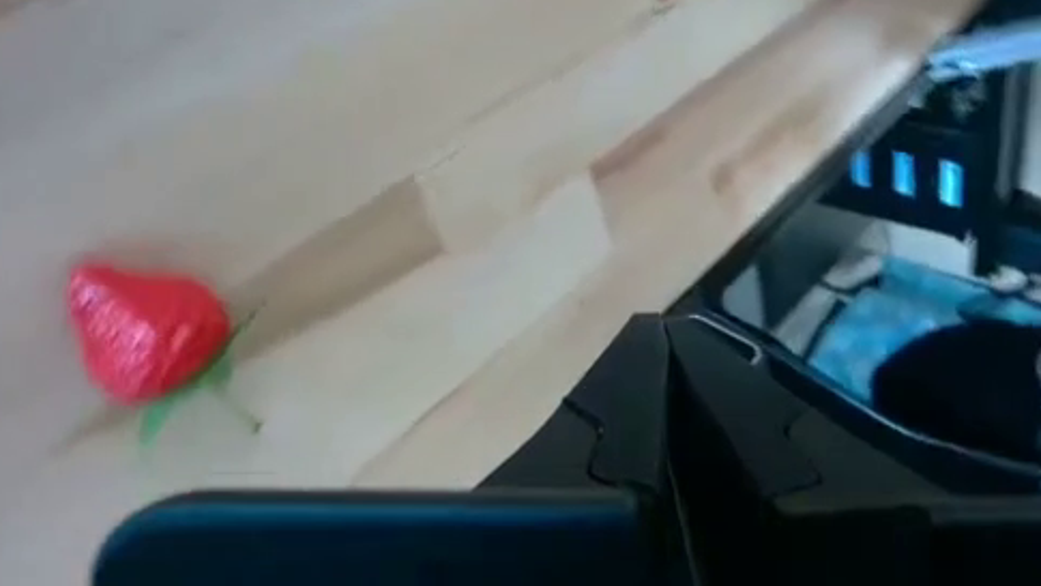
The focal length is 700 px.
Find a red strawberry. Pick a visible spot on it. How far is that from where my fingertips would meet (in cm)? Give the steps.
Where the fingertips would meet: at (655, 351), depth ≈ 11.0 cm
Red strawberry: at (144, 333), depth ≈ 15.9 cm
Forward = object depth − fingertip depth = 15.9 − 11.0 = 4.9 cm
Right of the fingertips ≈ -11.3 cm
Down from the fingertips ≈ 0.5 cm
Distance = √(forward² + right² + down²) = √(4.9² + (-11.3)² + 0.5²) = 12.3 cm
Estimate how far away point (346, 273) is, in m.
0.218
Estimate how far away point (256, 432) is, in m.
0.210
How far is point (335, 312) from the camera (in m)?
0.219
